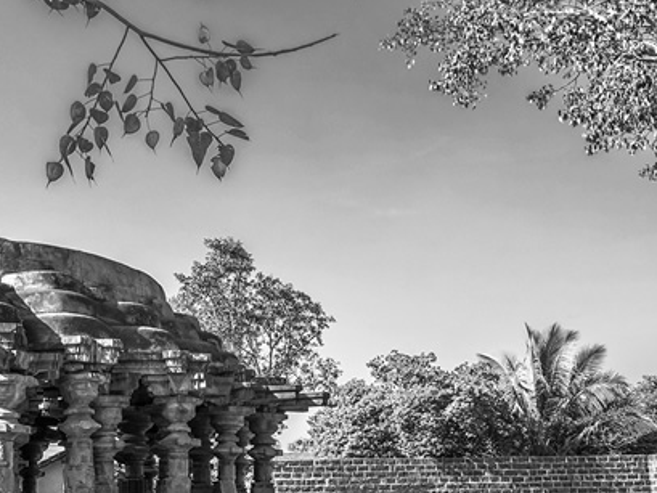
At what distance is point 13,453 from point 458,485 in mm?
16327

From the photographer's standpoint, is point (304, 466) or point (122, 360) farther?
point (304, 466)

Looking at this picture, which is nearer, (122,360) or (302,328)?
(122,360)

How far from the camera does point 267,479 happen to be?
1280 centimetres

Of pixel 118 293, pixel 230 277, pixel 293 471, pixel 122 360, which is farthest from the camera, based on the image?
pixel 230 277

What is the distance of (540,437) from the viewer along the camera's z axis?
27.9 m

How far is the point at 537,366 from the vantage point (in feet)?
99.0

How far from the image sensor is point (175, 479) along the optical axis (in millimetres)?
10527

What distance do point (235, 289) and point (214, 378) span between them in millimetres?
19740

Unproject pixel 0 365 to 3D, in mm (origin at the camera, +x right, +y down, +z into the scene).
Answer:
(-2821, 1016, 8638)

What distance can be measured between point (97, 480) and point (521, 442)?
19.3 metres

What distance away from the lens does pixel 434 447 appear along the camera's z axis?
84.2 feet

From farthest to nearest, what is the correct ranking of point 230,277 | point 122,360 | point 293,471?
point 230,277 → point 293,471 → point 122,360

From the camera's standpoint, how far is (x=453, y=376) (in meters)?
29.5

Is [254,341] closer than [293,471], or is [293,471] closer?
[293,471]

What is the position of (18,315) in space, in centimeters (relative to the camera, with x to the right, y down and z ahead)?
(-294, 65, 957)

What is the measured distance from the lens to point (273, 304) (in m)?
31.0

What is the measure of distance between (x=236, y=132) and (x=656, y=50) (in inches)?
373

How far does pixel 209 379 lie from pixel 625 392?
69.4 ft

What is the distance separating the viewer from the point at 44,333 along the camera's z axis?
31.8ft

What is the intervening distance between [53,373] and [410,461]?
1543cm

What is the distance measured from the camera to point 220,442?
12.5 m

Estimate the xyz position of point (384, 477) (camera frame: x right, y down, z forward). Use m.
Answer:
(1.25, 5.21, 23.20)
